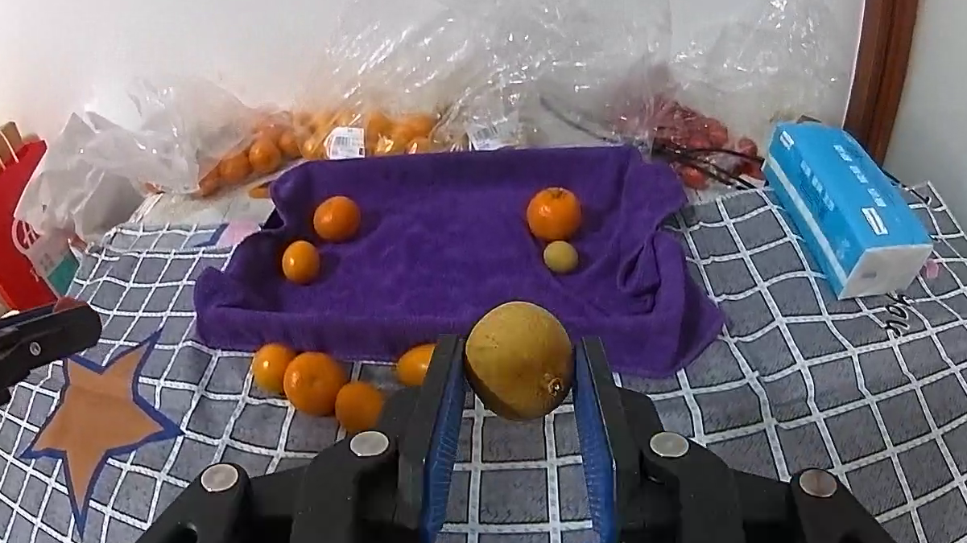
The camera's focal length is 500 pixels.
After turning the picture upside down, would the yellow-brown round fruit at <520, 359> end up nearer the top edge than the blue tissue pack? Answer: Yes
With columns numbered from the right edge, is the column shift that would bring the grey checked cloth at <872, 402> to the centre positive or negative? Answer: Positive
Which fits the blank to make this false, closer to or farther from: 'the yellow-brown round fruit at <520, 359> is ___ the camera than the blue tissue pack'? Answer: Farther from
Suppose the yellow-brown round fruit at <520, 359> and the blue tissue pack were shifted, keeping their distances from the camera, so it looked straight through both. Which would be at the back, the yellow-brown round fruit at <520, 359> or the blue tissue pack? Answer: The blue tissue pack
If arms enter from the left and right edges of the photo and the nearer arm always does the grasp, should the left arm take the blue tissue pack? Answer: No
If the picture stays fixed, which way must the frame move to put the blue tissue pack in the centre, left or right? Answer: Right
